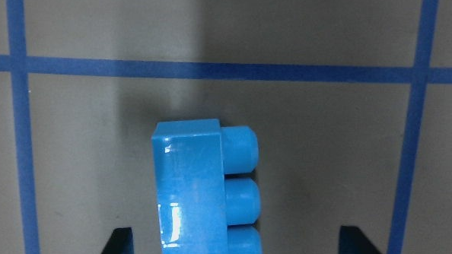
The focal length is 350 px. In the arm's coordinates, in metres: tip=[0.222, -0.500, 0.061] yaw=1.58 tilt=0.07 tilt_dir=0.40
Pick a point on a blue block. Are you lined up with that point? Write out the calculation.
Blue block: pixel (204, 207)
Spot straight below the gripper: (231, 197)
Error right in the picture ~ -0.015 m
Error up in the picture ~ -0.003 m
Picture right, in the arm's axes = (cos(yaw), sin(yaw)) = (cos(1.58), sin(1.58)) = (-0.009, 1.000)
Picture up, in the arm's axes = (-sin(yaw), cos(yaw)) = (-1.000, -0.009)
Move = error right * picture right + error up * picture up = -0.015 * (-0.009, 1.000) + (-0.003) * (-1.000, -0.009) = (0.003, -0.015) m
Target = tip + move = (0.222, -0.500) + (0.003, -0.015) = (0.225, -0.515) m
Length of the move = sqrt(0.003**2 + (-0.015)**2) = 0.015 m
Lined up (within 0.02 m)? 0.015 < 0.02, so yes
